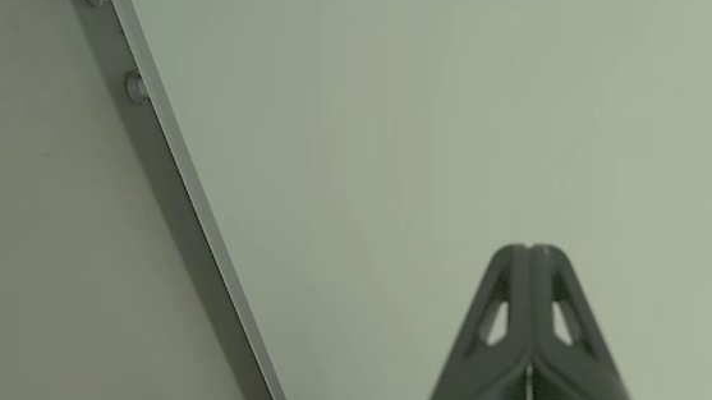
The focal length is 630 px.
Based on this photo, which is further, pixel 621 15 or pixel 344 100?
pixel 344 100

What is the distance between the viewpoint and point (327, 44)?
0.636m

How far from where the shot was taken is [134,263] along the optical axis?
798 mm

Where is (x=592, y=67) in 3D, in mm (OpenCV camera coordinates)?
(222, -129, 561)

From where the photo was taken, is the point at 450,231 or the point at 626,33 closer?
the point at 626,33

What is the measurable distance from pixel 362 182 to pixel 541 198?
0.650 feet

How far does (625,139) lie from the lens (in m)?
0.583

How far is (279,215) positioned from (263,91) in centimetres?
15.2

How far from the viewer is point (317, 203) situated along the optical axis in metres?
0.739

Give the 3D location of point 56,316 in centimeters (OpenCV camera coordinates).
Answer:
(-29.0, 11.7, 69.1)

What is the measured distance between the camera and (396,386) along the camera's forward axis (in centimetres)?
86.0

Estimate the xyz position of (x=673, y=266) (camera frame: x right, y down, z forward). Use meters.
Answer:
(0.352, 0.073, 0.636)

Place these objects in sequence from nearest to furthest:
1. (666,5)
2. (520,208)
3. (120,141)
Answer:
(666,5), (520,208), (120,141)

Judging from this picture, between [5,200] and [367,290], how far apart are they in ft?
1.225

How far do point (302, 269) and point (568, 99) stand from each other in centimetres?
38.8

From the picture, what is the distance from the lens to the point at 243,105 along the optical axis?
0.701 m

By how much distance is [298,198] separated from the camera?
744mm

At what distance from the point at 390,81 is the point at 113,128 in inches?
13.14

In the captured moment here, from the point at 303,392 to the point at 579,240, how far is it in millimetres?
474

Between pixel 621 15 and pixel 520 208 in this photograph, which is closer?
pixel 621 15

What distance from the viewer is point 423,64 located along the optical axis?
615 mm

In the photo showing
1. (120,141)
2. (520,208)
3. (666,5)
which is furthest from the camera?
(120,141)

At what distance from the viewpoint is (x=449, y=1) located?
576 mm
